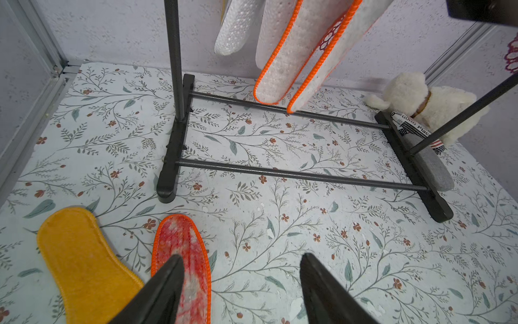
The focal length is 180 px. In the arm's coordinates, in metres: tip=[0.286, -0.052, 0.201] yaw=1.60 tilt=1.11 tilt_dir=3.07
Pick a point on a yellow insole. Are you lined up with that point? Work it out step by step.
Yellow insole: pixel (81, 261)
Where the gripper would land if lowered straight down: (220, 286)
Gap right in the picture ≈ -0.180 m
Gap up in the picture ≈ 0.024 m
Picture right, in the arm's axes = (cos(yaw), sin(yaw)) = (cos(1.60), sin(1.60)) = (-0.029, 1.000)
Picture up, in the arm's axes = (-sin(yaw), cos(yaw)) = (-1.000, -0.029)
Move = gap right * picture right + gap up * picture up = -0.180 * (-0.029, 1.000) + 0.024 * (-1.000, -0.029) = (-0.019, -0.181) m
Goal = tip + move = (0.286, -0.052) + (-0.019, -0.181) = (0.267, -0.233) m
Distance to move = sqrt((-0.019)^2 + (-0.181)^2) = 0.182 m
Lined up (within 0.02 m)? 0.182 >= 0.02, so no
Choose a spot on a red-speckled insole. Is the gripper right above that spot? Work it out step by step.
Red-speckled insole: pixel (179, 238)
Where the gripper would land if lowered straight down: (220, 286)
Gap right in the picture ≈ -0.065 m
Gap up in the picture ≈ 0.056 m
Picture right, in the arm's axes = (cos(yaw), sin(yaw)) = (cos(1.60), sin(1.60)) = (-0.029, 1.000)
Picture up, in the arm's axes = (-sin(yaw), cos(yaw)) = (-1.000, -0.029)
Move = gap right * picture right + gap up * picture up = -0.065 * (-0.029, 1.000) + 0.056 * (-1.000, -0.029) = (-0.054, -0.067) m
Goal = tip + move = (0.286, -0.052) + (-0.054, -0.067) = (0.232, -0.119) m
Distance to move = sqrt((-0.054)^2 + (-0.067)^2) = 0.086 m
Lined up (within 0.02 m)? 0.086 >= 0.02, so no
